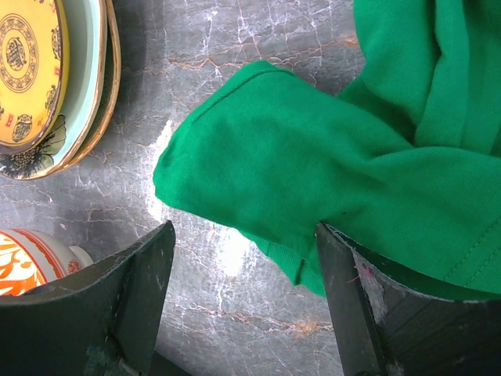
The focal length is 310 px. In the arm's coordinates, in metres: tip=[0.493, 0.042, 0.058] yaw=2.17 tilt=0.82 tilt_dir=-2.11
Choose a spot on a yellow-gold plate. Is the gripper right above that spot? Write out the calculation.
Yellow-gold plate: at (34, 27)
Where the gripper would land: (245, 231)
Gap right in the image ~ -0.168 m
Gap up in the image ~ 0.126 m
Image right, in the arm's axes = (cos(yaw), sin(yaw)) = (cos(2.17), sin(2.17)) = (-0.564, 0.826)
Image up, in the arm's axes = (-sin(yaw), cos(yaw)) = (-0.826, -0.564)
Move = gap right * image right + gap up * image up = -0.168 * (-0.564, 0.826) + 0.126 * (-0.826, -0.564) = (-0.009, -0.210) m
Target = tip + move = (0.493, 0.042) + (-0.009, -0.210) = (0.484, -0.168) m
Distance to move = sqrt((-0.009)**2 + (-0.210)**2) = 0.210 m
Lined up (within 0.02 m)? 0.210 >= 0.02, so no
